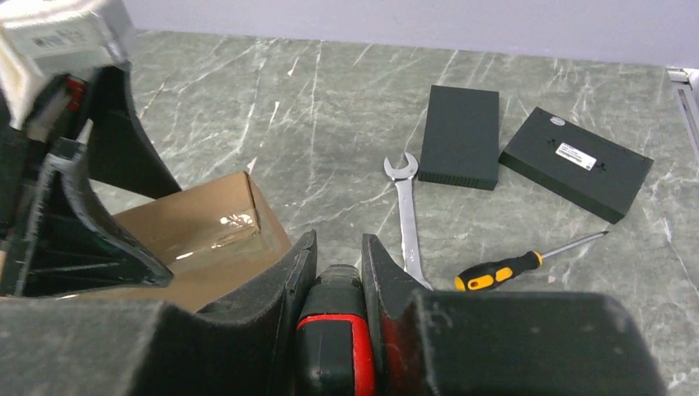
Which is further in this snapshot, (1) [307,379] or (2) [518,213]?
(2) [518,213]

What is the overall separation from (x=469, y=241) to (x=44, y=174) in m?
0.399

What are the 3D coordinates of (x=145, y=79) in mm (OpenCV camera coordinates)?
(-376, -208, 634)

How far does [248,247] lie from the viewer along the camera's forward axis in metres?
0.266

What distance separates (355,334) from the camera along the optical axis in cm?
8.1

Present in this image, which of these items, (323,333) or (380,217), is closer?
(323,333)

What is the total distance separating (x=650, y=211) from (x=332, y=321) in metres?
0.517

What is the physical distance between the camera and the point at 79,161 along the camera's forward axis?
0.170 metres

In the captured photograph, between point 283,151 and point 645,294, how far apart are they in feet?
1.579

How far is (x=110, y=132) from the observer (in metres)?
0.263

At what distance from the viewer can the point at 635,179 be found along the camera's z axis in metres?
0.438

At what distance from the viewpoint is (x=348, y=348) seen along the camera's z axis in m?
0.077

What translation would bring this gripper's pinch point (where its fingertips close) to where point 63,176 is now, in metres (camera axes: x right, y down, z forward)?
(-0.133, -0.028, 0.019)

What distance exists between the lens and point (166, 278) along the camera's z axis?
245 millimetres

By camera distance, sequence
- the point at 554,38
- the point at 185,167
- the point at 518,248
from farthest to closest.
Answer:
1. the point at 554,38
2. the point at 185,167
3. the point at 518,248

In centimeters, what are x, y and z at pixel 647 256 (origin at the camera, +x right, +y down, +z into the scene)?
(34.0, 7.0, 41.3)

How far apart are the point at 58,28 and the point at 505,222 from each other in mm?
444

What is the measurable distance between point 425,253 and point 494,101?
0.251m

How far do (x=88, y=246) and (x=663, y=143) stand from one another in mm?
655

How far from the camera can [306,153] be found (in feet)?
1.718

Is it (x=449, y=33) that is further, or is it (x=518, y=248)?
(x=449, y=33)

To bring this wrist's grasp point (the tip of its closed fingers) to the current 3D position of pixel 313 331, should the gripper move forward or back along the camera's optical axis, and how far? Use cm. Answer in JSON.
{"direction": "back", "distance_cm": 6.9}

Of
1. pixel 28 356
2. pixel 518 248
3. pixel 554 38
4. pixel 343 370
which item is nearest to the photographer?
pixel 28 356

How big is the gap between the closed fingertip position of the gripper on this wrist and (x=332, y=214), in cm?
32.1

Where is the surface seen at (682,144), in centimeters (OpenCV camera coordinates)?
(44.9, -7.1, 48.6)

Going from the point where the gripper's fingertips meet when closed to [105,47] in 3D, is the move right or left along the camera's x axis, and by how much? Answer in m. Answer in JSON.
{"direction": "left", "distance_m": 0.113}

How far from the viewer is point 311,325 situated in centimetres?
8.2
